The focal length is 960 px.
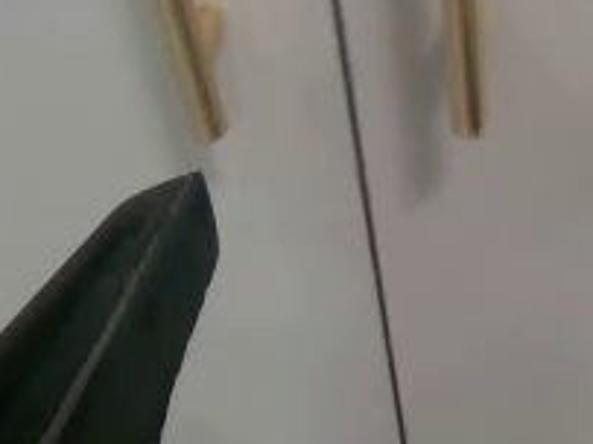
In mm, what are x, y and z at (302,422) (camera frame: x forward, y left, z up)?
(417, -5, -87)

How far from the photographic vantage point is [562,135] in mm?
302

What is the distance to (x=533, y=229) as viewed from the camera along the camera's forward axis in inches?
13.00

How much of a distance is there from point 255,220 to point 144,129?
49 millimetres

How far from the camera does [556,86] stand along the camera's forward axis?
0.950ft

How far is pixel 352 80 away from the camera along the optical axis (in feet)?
0.98

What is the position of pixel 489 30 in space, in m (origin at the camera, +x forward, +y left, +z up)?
(0.280, -0.058, 0.057)

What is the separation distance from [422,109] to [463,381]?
0.14 meters

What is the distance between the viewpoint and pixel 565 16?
0.896ft

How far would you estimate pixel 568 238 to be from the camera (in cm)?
33.0

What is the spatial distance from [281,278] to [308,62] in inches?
3.73

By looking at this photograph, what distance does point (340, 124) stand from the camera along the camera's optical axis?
310 mm

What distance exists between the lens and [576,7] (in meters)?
0.27

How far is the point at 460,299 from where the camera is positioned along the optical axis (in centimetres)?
35.8

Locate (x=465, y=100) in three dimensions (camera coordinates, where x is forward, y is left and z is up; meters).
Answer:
(0.277, -0.051, 0.036)
